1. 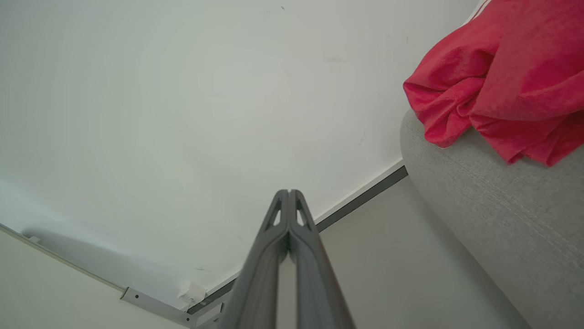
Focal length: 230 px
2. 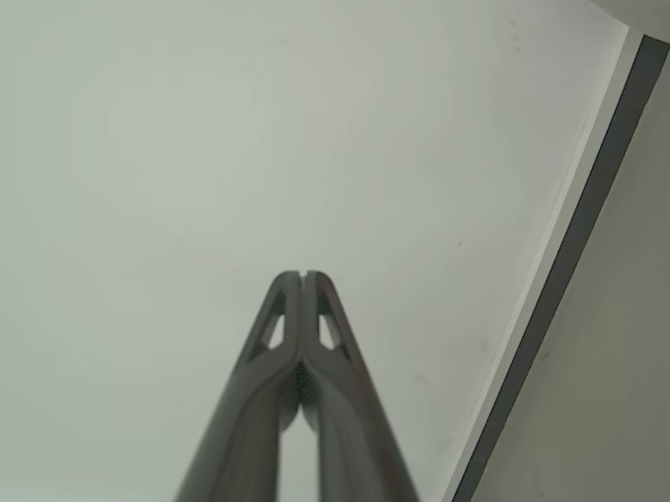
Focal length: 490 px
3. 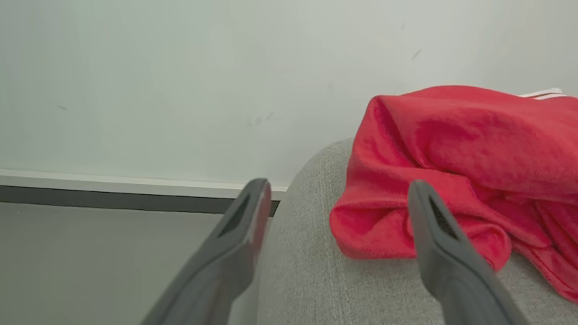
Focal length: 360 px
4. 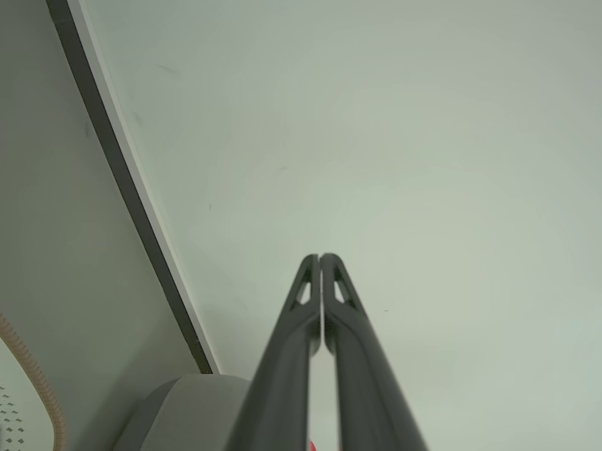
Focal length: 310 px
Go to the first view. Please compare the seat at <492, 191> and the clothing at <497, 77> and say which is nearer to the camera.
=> The clothing
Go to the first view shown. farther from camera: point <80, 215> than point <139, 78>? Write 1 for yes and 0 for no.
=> 1
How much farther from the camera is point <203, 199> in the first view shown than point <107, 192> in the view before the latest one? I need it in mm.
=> 109 mm
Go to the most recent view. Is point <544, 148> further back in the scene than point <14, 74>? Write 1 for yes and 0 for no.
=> 1
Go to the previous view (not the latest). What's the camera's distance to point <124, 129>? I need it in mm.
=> About 579 mm
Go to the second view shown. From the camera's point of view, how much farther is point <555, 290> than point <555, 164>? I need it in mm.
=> About 103 mm
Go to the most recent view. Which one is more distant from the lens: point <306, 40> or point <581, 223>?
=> Point <581, 223>
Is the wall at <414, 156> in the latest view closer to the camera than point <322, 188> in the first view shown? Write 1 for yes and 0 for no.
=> 1
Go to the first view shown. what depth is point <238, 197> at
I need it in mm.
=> About 751 mm
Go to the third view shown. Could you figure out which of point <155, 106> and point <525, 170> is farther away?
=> Point <155, 106>
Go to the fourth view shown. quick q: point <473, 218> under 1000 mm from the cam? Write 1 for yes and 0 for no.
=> 1
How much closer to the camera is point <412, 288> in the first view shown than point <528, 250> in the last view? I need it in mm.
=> 162 mm
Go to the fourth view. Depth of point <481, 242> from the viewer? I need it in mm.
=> About 670 mm
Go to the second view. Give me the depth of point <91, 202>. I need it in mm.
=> About 628 mm
